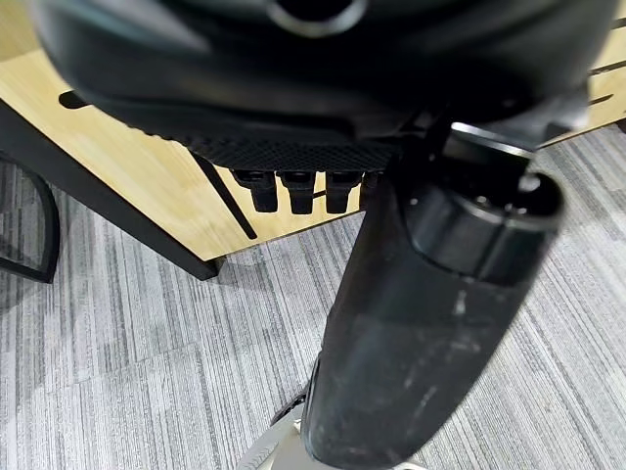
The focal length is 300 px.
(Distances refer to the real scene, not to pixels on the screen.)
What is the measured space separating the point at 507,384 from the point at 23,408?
3.180 feet

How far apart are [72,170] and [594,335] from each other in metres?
0.884

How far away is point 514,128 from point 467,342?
43 millimetres

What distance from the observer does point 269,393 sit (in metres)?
0.588

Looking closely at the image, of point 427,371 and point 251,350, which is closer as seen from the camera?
point 427,371

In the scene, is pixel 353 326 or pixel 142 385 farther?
pixel 142 385

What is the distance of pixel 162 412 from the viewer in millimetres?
585

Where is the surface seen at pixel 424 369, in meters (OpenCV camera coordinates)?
(0.023, 0.029, 0.069)

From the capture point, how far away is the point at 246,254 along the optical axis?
0.697 meters

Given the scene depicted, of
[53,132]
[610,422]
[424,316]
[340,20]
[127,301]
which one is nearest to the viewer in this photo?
[340,20]

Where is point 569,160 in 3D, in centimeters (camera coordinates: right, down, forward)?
(60.7, -21.2, 74.6)

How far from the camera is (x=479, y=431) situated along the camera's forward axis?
0.545m

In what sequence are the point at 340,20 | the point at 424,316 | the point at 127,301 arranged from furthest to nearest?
1. the point at 127,301
2. the point at 424,316
3. the point at 340,20

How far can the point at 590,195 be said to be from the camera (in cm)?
70.9

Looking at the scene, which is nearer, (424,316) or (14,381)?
(424,316)

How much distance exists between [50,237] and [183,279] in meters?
0.351

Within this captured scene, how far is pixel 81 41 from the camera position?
44 mm

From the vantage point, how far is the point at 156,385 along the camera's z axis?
1.981 ft

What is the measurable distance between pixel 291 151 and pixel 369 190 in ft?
0.189

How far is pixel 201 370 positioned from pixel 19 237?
1.958 ft

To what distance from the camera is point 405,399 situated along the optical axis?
0.075 metres

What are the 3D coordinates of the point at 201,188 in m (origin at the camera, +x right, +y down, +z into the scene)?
(-0.167, -0.076, 0.398)

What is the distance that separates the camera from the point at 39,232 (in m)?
0.741
